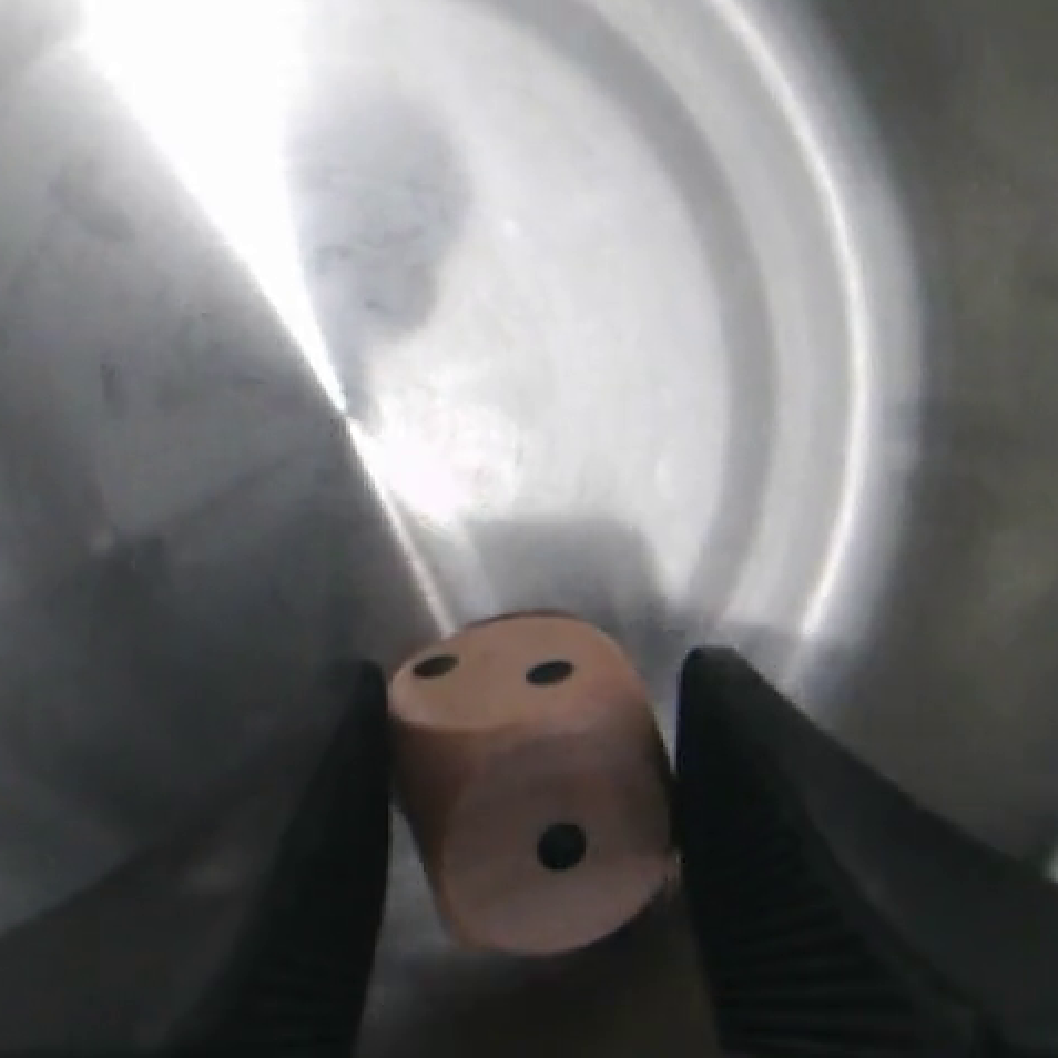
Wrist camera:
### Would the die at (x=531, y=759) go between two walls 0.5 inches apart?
No.

